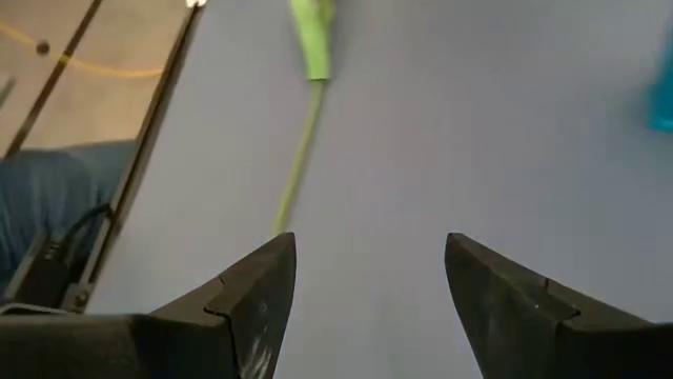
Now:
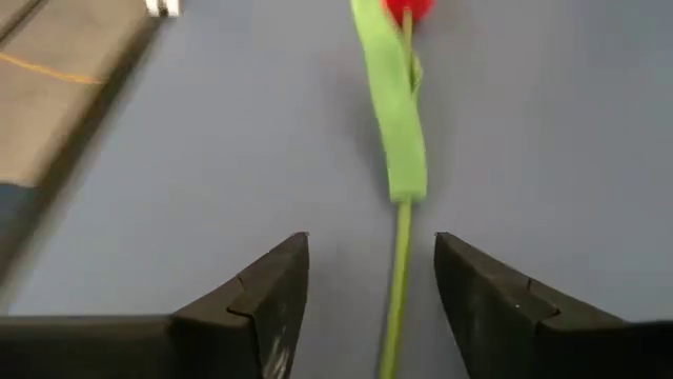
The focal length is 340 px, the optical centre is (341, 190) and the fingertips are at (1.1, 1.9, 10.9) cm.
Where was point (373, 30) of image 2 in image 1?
[302, 5]
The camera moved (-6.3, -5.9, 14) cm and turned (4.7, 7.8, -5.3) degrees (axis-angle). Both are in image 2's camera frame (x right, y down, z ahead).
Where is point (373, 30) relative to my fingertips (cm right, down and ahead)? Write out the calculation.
In image 1: (302, 5)
Lens distortion: small
Without the rotation = (302, 5) rotated by (-4.7, -7.8, 5.3) degrees = (273, 31)
Parallax in x = 273 - 373 = -100 px
Pixels from centre = 273 - 341 = -68 px
Depth = (focal length · move right - pixels from centre · move ahead) / parallax = (340 · (-6.3) - (-68) · 14) / (-100) = (-2142 - (-952)) / (-100) = -1190 / (-100) = 11.9 cm
Right of the camera = (x - centre x) · depth / focal length = (373 - 341) · 11.9 / 340 = 1.1 cm
Down from the camera = (y - centre y) · depth / focal length = (30 - 190) · 11.9 / 340 = -5.6 cm
Offset = (right, down, depth) - fingertips = (1.1, -5.6, 11.9) - (1.1, 1.9, 10.9) = (0.0, -7.5, 1.0) cm
Is that point where the fingertips would close? no
